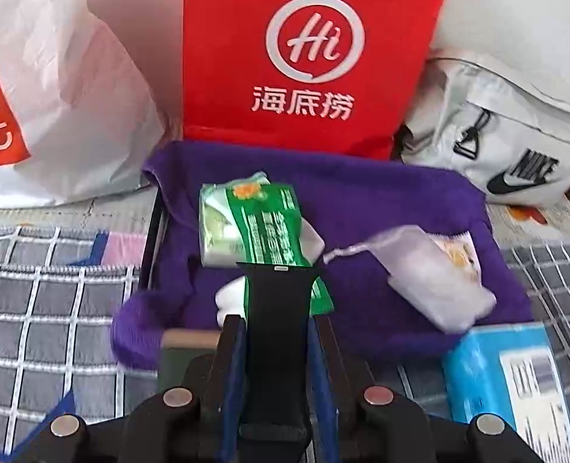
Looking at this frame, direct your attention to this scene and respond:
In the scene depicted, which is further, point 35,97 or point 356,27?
point 356,27

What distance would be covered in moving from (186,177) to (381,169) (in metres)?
0.203

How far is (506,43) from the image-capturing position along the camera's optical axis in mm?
422

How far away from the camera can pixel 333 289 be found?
1.006 feet

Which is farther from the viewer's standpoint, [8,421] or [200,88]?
[200,88]

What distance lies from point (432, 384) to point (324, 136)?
254 millimetres

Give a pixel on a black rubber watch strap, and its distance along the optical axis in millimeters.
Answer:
[278,344], 119 millimeters

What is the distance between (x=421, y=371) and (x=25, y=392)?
1.001ft

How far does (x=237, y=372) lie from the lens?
0.308 feet

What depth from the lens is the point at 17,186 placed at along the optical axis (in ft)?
0.864

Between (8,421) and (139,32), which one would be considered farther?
(139,32)

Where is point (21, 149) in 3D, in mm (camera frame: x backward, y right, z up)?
(-227, -201, 63)

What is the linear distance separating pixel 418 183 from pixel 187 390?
37.3 cm

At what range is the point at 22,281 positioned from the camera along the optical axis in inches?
9.99

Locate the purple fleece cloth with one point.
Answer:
(378, 223)

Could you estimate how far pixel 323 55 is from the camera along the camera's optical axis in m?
0.299

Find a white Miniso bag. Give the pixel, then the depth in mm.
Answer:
(22,54), 175 mm

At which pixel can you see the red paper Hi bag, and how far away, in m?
[312, 42], 0.289 m

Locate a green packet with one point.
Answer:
[263,229]

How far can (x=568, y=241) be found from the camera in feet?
1.416

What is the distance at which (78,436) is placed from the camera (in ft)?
0.198

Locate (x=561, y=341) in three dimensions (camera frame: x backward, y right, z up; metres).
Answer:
(-0.306, 0.299, -0.118)

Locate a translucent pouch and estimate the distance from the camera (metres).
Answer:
[425,284], 0.280 metres
